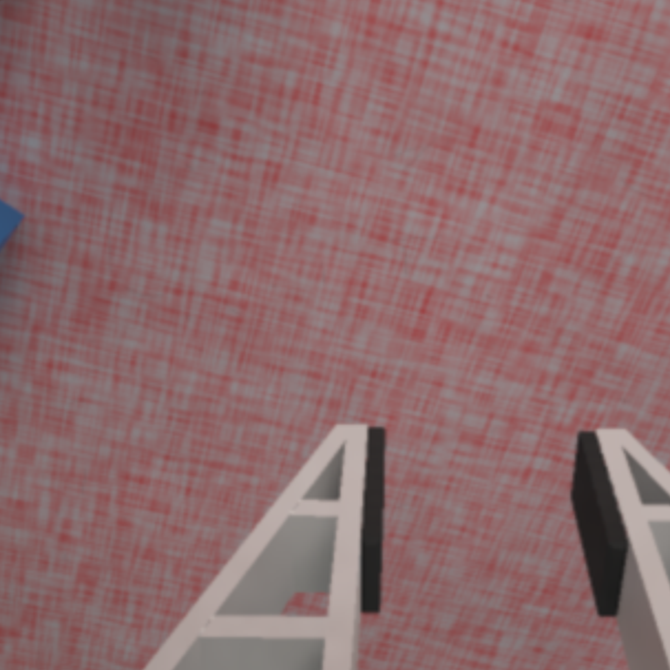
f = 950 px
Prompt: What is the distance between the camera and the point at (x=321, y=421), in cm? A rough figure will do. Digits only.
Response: 27

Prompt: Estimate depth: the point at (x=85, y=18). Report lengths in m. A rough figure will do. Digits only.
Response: 0.22

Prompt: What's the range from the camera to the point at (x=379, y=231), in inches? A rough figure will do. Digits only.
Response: 9

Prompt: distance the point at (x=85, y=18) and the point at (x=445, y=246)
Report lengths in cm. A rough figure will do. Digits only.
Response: 10

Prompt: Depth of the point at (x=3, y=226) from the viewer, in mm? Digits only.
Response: 234

